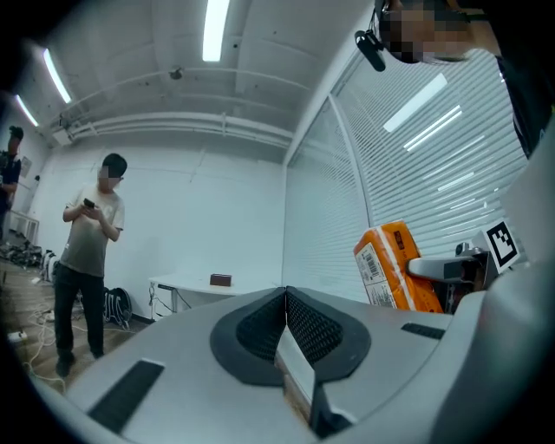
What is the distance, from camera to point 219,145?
1772mm

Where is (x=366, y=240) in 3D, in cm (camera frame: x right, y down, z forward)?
(14.0, 3.1, 18.6)

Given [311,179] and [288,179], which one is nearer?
[311,179]

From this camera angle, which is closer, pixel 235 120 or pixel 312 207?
pixel 312 207

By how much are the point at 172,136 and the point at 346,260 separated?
2.793 metres

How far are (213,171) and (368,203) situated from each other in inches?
72.65

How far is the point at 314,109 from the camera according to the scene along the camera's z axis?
1044 mm

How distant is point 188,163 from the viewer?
5.159ft

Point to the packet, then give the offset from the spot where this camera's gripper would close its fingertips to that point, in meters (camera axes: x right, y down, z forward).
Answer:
(389, 264), offset (0.153, 0.010, 0.042)

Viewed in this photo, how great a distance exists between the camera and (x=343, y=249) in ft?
2.158

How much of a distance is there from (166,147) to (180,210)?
1.138m

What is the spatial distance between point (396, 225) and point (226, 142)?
2.308 m

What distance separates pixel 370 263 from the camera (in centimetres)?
18.4

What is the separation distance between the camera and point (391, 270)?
14.9cm

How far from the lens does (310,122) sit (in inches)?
44.42

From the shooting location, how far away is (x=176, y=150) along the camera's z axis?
1.549m

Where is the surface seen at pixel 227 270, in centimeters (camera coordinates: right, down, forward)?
(-60.3, 58.2, 142.6)
